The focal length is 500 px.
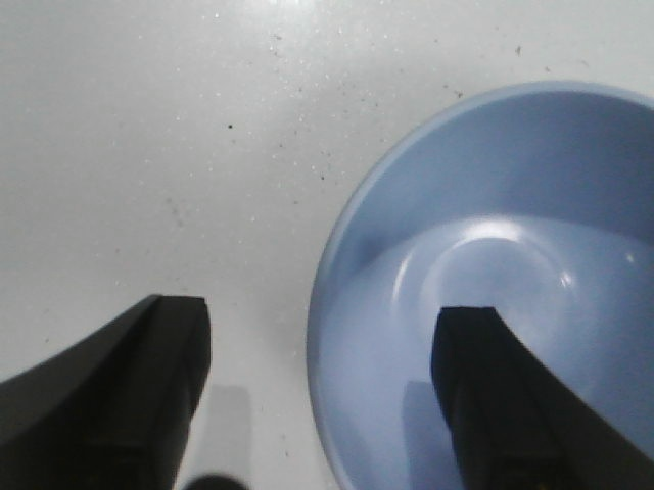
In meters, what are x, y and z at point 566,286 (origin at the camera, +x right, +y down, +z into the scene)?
(0.086, 0.023, 0.182)

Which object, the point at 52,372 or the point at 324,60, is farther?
the point at 324,60

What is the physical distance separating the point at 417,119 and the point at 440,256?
0.052 m

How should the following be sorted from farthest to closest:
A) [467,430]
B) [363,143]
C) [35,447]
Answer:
[363,143]
[467,430]
[35,447]

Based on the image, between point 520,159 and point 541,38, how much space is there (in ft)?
0.198

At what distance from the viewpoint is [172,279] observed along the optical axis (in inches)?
7.25

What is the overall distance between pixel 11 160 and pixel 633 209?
21.7 cm

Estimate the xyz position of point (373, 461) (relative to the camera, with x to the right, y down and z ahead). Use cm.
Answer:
(1.3, 6.8, 14.2)

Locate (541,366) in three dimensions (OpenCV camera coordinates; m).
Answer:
(0.038, 0.026, 0.089)

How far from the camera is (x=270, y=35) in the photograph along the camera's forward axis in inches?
7.48

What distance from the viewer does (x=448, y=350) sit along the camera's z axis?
3.92 inches

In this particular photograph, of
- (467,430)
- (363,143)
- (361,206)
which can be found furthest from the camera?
(363,143)

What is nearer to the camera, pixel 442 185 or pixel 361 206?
pixel 361 206

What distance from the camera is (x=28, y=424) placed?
64 mm

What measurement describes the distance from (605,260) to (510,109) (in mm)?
75

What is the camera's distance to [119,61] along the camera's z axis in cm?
18.8

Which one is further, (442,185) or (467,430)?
(442,185)

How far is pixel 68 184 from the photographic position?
0.185 meters

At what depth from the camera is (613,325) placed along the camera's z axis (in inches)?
6.94

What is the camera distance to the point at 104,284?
0.183 metres

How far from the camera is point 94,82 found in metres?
0.187

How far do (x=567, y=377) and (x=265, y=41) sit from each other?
0.165 metres
